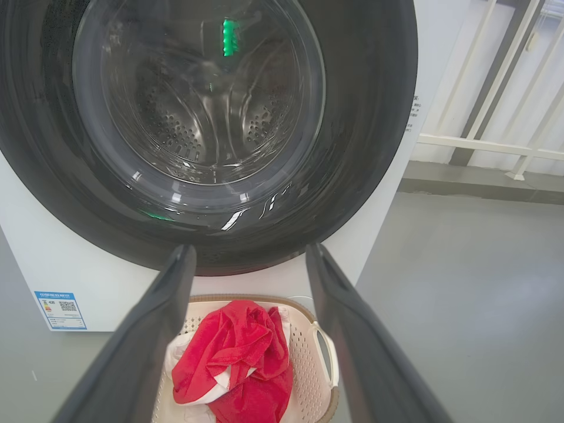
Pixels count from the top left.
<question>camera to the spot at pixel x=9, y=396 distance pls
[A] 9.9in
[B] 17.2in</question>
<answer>B</answer>
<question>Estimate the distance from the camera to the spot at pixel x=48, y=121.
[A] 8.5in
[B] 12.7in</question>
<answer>B</answer>
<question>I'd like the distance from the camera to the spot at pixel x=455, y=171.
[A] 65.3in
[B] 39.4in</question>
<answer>A</answer>
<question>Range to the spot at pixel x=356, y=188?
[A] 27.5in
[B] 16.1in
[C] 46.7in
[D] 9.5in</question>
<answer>B</answer>
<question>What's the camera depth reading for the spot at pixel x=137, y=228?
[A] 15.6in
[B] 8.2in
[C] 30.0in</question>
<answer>A</answer>
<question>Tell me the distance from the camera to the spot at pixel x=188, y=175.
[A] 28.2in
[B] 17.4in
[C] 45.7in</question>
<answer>B</answer>
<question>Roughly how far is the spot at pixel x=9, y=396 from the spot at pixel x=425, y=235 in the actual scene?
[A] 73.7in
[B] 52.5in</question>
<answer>B</answer>
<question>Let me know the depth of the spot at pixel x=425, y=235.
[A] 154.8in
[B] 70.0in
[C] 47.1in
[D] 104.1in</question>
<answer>C</answer>
